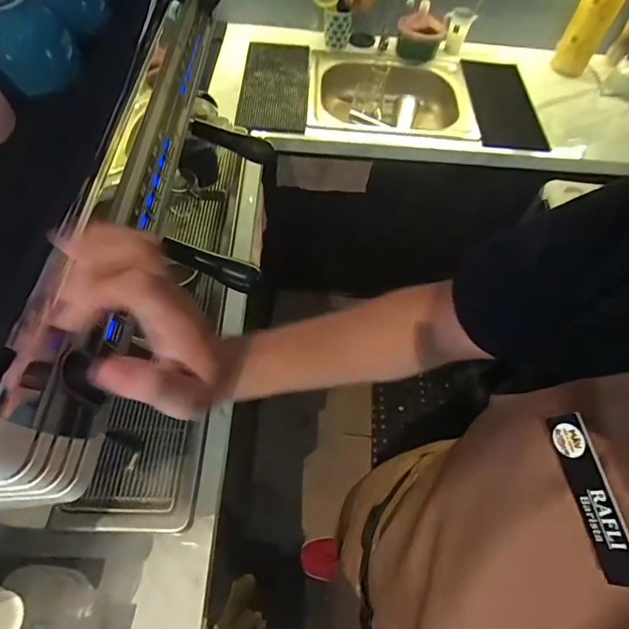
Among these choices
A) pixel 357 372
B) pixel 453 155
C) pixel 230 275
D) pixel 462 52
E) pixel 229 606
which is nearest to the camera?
pixel 357 372

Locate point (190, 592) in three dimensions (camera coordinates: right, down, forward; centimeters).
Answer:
(-17.6, 39.5, 61.2)

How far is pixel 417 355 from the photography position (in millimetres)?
431

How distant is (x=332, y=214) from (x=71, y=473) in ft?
3.697

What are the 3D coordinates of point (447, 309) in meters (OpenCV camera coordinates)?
(0.134, -0.005, 0.432)

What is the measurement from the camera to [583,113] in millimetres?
1253

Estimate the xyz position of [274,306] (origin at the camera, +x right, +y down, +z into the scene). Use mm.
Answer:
(-152, -29, 1625)

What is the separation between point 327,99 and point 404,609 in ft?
4.774

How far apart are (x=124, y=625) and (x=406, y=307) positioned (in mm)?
570

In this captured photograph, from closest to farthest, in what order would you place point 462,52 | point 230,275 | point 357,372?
point 357,372 → point 230,275 → point 462,52

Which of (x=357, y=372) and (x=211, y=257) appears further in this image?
(x=211, y=257)

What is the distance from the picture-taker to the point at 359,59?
137.5 cm

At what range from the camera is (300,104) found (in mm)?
1195

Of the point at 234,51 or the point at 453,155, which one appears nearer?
the point at 453,155

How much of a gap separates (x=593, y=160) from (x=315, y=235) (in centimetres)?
79.5

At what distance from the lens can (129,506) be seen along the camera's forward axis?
20.86 inches

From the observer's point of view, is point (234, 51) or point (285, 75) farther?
point (234, 51)

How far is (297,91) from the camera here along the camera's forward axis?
1.246 meters

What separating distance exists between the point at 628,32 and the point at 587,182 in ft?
1.604

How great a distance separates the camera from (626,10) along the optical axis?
113.5 centimetres

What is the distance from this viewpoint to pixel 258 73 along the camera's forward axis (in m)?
1.289

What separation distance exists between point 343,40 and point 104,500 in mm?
1458

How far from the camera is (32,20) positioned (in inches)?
14.37
